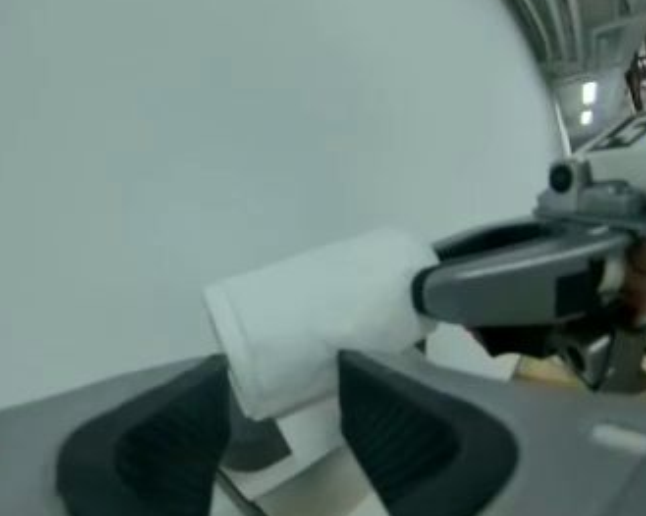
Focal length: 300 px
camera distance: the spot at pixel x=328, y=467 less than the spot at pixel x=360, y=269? no
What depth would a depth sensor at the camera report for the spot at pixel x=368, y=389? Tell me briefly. Close to 10.7 centimetres.
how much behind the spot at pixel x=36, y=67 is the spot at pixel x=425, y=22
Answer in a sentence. It's 34.5 centimetres farther away.
